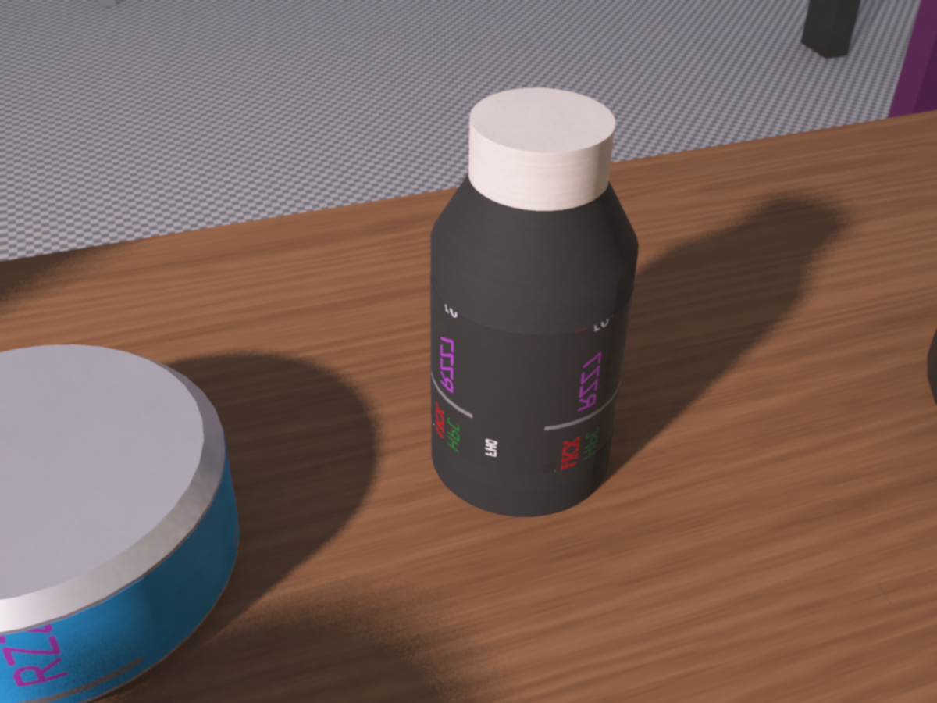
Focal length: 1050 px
How far does the spot at pixel [195, 619] lie from the point of view of this shot?
22.2 cm
Can you tell how far the bottle at pixel [530, 306] is from the camera?
21.7 cm
Nearer to camera: the spot at pixel [190, 86], or the spot at pixel [524, 443]?
The spot at pixel [524, 443]
Which is the more faraway one, the spot at pixel [121, 591] or the spot at pixel [452, 180]?
The spot at pixel [452, 180]
